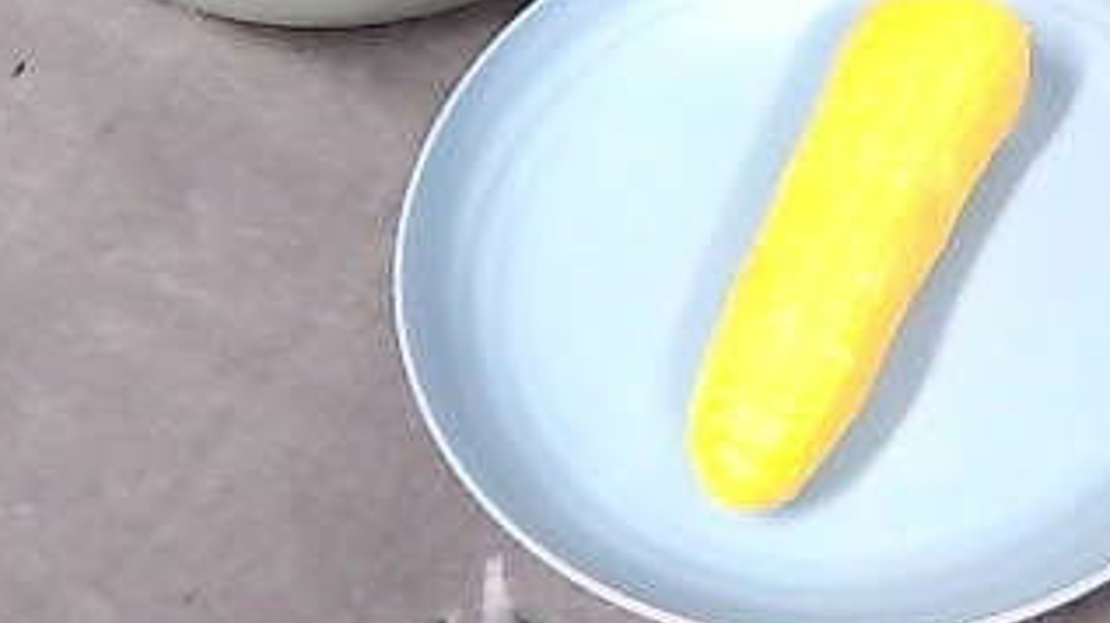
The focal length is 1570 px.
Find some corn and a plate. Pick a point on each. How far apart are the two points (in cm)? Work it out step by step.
Corn: pixel (922, 96), depth ≈ 34.1 cm
Plate: pixel (1094, 365), depth ≈ 33.9 cm
Offset in the image plane ≈ 6.8 cm
Depth offset = 34.1 − 33.9 = 0.2 cm
Total distance = √(offset in the image plane² + depth offset²) = √(6.8² + 0.2²) = 6.8 cm
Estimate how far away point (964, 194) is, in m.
0.348
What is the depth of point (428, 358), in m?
0.364
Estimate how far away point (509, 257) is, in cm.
38.5
